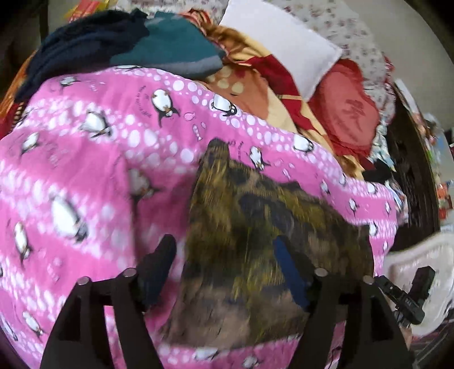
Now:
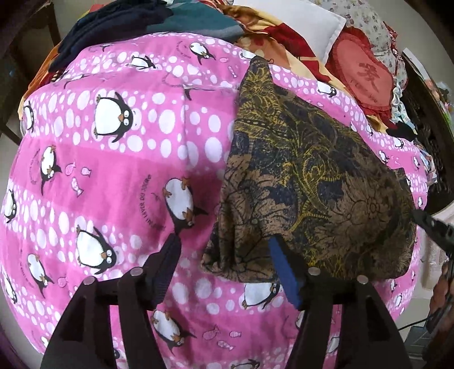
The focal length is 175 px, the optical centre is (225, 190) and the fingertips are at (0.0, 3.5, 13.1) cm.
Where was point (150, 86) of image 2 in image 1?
[99, 190]
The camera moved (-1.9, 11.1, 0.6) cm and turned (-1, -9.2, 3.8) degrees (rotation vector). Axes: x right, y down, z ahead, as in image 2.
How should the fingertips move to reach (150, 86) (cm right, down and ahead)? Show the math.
In image 1: (99, 190)
Lens distortion: too large to triangulate
Depth ≈ 14.5 cm
Right of the camera ≈ -7.7 cm
Down from the camera ≈ -10.7 cm
From the fingertips = (right, down, depth) − fingertips = (-7.7, -10.7, 14.5) − (0.0, 3.5, 13.1) = (-7.7, -14.2, 1.4) cm
Between the fingers? no
